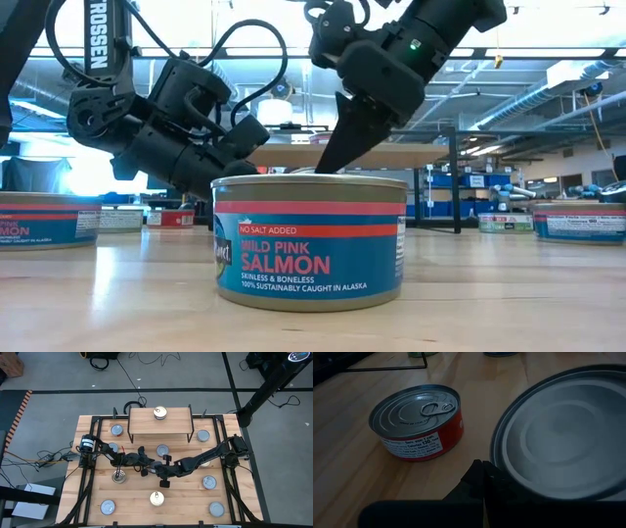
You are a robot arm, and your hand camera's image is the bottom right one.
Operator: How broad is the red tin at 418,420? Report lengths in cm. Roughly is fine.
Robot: 8
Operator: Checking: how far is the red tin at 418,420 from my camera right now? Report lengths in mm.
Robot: 139
